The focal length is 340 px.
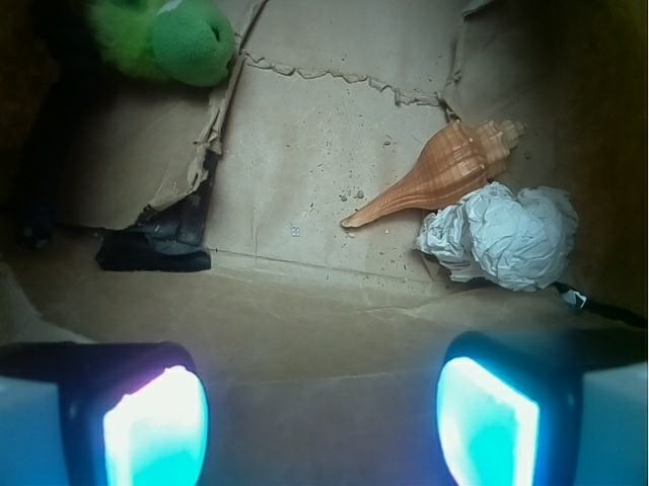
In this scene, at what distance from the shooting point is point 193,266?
146 mm

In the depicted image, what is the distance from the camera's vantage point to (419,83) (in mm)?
161

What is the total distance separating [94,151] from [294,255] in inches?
4.11

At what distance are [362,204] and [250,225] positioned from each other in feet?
0.17

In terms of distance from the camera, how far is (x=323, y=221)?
15.4 centimetres

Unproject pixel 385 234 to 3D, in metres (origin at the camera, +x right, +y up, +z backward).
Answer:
(0.036, 0.006, -0.154)

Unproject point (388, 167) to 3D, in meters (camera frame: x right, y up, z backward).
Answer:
(0.038, 0.038, -0.158)

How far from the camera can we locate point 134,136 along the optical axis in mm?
152

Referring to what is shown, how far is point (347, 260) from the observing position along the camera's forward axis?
0.499 feet

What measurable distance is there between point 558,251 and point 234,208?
5.14 inches

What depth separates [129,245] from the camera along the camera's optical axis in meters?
0.14

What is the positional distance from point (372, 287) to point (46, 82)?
0.566 ft

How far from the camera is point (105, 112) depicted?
152 millimetres

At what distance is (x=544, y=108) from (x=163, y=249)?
0.19 meters

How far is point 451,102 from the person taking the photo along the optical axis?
16.0 centimetres

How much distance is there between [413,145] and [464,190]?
0.04m

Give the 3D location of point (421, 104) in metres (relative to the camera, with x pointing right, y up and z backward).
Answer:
(0.056, 0.070, -0.161)

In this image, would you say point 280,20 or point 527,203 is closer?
point 527,203

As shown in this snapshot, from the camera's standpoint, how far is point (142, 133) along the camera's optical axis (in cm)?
15.2
